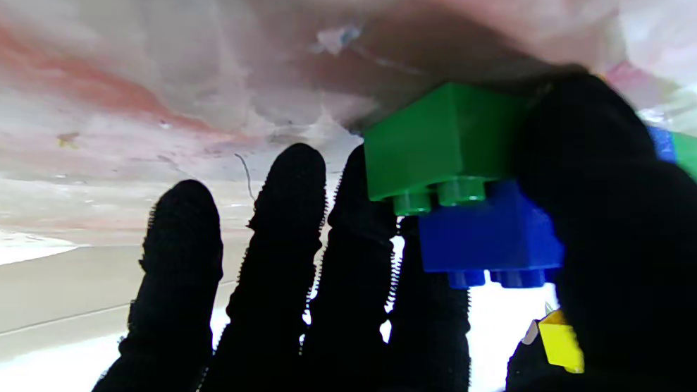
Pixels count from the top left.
What's the minimum gripper opening that fits around the green end brick at (438, 150)?
34 mm
From this vantage point, how far off is the green end brick at (438, 150)?
Roughly 79 mm.
